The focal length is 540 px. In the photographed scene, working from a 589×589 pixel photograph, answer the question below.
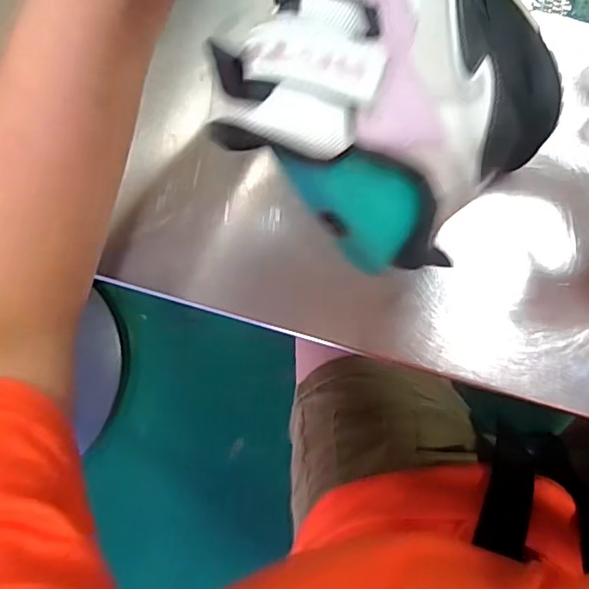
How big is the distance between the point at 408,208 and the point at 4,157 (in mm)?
171

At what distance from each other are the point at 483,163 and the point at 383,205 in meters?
0.053

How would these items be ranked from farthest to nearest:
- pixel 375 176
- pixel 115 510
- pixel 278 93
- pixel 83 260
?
1. pixel 115 510
2. pixel 83 260
3. pixel 375 176
4. pixel 278 93

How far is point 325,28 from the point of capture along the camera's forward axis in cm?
17.9

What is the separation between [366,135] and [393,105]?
1.6cm

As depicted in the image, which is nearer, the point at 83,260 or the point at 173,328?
the point at 83,260

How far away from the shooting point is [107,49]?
0.229 m

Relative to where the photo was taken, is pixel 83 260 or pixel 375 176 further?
pixel 83 260

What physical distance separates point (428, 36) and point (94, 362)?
104.0 cm

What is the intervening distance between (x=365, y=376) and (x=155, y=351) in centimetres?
72.6

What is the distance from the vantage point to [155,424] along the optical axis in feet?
3.860

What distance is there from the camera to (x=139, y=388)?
46.46 inches

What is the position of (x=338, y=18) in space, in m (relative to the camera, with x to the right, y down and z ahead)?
(0.016, -0.101, 0.179)

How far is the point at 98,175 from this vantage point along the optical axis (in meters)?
0.265

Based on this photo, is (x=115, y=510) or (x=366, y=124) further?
(x=115, y=510)

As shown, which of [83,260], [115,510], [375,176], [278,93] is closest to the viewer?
[278,93]

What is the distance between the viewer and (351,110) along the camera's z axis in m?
0.187

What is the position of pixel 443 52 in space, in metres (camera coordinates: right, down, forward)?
(0.059, -0.096, 0.193)

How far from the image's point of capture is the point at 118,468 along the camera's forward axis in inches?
45.99

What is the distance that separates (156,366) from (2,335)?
0.921m

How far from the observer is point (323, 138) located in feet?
0.609

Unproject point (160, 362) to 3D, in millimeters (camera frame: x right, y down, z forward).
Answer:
(-248, 112, 1176)

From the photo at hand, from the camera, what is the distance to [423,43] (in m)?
0.187
